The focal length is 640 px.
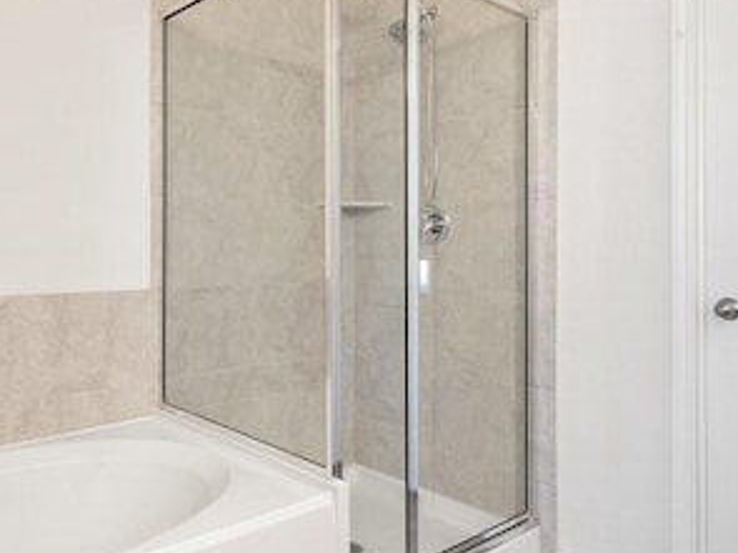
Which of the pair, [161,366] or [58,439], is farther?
[161,366]

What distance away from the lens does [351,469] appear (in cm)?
194

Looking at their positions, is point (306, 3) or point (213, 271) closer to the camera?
point (306, 3)

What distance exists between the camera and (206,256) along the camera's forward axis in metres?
2.15

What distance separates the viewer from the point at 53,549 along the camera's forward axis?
1.67 m

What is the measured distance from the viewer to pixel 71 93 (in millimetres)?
1821

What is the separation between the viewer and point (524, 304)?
2.40 meters

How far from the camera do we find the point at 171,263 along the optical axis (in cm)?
213

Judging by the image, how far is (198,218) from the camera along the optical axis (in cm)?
214

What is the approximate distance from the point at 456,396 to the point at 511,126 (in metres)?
0.94

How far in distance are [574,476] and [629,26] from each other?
1.45 meters

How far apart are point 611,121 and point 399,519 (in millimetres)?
1394

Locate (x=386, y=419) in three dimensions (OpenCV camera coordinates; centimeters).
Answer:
(3, 43, 202)

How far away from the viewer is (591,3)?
220 cm

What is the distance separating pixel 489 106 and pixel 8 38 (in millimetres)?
1556

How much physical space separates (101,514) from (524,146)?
182cm

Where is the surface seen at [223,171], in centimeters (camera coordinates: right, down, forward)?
(-52, -36, 214)

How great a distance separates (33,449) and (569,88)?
6.67ft

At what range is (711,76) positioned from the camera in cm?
203

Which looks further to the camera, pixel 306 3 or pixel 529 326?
pixel 529 326

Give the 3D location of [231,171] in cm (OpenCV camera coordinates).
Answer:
(-49, -36, 214)
